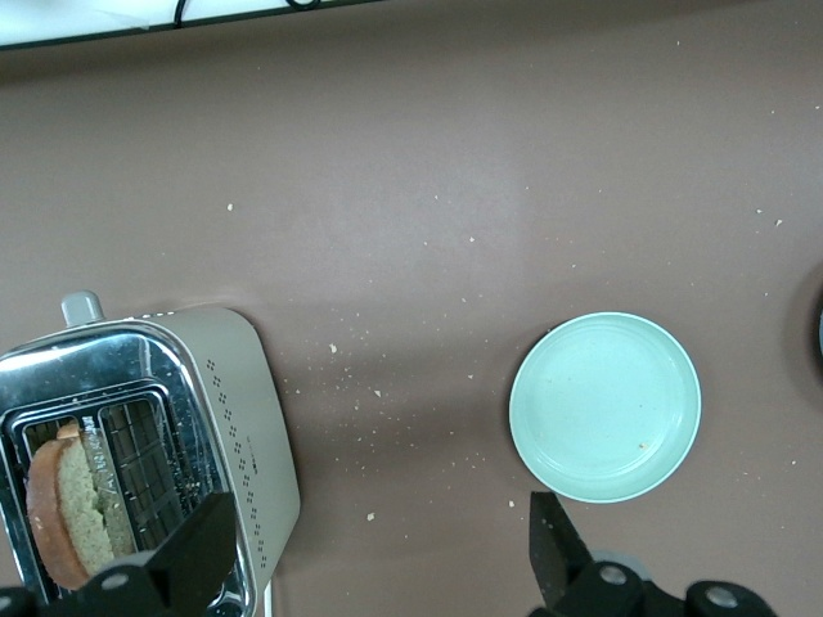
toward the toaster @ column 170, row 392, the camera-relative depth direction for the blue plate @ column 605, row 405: closer
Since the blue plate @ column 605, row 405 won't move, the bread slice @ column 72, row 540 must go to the right in the image to meet it.
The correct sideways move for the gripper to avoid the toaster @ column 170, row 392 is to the right.
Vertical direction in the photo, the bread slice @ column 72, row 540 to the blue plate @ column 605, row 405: up.
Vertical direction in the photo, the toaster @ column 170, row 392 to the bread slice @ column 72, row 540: down.
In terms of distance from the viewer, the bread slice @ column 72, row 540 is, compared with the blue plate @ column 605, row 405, closer.
